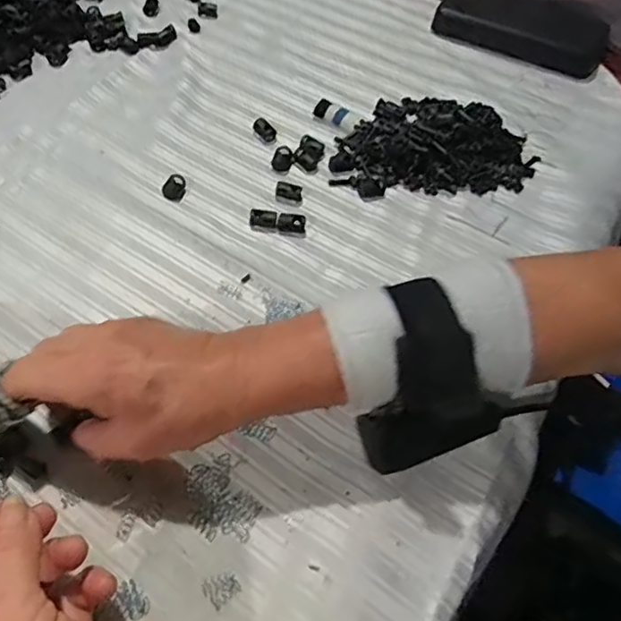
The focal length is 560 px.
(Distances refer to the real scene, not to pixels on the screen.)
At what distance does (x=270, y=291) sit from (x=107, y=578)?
0.684ft

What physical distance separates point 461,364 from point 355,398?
51 mm

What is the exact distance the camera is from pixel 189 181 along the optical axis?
1.397 feet

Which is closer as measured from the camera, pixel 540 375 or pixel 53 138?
pixel 540 375

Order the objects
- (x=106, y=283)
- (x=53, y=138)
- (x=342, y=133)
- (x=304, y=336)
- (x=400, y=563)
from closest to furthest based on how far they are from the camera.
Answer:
(x=304, y=336) < (x=400, y=563) < (x=106, y=283) < (x=53, y=138) < (x=342, y=133)

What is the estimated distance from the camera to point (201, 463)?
313 mm

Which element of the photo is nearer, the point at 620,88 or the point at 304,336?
the point at 304,336

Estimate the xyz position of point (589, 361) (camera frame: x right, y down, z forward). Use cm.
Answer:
(12.2, 2.3, 27.7)

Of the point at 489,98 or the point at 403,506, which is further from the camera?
the point at 489,98

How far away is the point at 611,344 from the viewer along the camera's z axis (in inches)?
10.66

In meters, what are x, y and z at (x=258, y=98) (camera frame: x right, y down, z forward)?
(-0.048, -0.184, 0.493)

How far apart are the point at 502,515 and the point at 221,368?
7.10 inches

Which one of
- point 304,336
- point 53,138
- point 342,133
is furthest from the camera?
point 342,133

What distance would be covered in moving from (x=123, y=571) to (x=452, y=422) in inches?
7.10

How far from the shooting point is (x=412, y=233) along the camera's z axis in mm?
425

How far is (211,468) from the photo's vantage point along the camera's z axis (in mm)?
313

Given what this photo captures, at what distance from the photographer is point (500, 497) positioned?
0.332m

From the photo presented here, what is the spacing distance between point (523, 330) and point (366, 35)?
0.395 metres

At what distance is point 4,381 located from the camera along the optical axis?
26.1 cm

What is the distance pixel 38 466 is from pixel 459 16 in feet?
1.698

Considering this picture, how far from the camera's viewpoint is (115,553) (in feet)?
0.911

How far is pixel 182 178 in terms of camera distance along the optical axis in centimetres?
41.7

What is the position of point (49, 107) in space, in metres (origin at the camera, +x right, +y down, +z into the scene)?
(-0.218, -0.169, 0.444)
